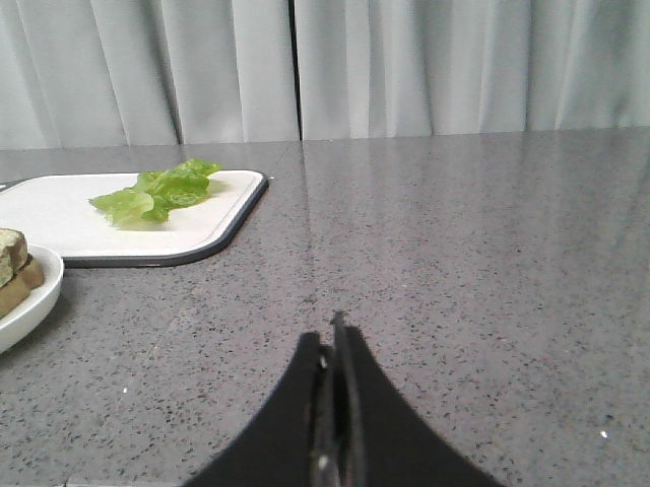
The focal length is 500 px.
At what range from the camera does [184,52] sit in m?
0.736

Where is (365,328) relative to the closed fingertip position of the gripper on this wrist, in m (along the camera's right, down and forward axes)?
(0.023, 0.025, 0.179)

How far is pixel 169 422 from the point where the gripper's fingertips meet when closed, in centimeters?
15.1

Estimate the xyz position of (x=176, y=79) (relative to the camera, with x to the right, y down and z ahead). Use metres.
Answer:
(-0.217, -0.227, 0.750)

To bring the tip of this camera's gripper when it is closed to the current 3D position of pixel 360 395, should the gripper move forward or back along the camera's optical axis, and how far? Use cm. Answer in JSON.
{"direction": "back", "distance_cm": 3.3}

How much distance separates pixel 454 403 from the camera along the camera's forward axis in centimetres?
23.5

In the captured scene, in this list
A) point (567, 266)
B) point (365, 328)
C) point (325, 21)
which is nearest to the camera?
point (365, 328)

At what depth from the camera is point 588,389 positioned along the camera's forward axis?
0.240 m

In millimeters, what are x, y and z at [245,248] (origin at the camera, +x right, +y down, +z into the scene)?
(-63, 13, 412)

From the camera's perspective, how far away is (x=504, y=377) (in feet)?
0.819

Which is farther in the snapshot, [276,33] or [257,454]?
[276,33]

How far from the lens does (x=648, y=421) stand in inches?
8.62

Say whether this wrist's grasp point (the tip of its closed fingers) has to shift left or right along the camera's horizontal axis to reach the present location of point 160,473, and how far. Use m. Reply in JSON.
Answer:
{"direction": "left", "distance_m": 0.070}

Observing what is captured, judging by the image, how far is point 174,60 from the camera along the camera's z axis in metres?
0.739

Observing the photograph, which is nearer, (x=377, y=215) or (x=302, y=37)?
(x=377, y=215)

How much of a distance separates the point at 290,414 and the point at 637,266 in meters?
0.348

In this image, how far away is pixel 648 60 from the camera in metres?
0.686

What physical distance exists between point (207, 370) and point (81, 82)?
0.657 metres

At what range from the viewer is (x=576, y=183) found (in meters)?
0.516

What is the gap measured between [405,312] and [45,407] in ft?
0.659

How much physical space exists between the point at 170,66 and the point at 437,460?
778mm

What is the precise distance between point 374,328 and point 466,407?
0.249 feet

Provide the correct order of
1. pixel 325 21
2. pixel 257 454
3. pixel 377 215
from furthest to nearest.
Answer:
pixel 325 21
pixel 377 215
pixel 257 454

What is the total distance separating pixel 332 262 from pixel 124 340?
0.506 ft

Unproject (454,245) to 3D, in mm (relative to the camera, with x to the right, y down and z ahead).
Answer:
(105, 10, 395)

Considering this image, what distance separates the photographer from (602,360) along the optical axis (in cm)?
25.8
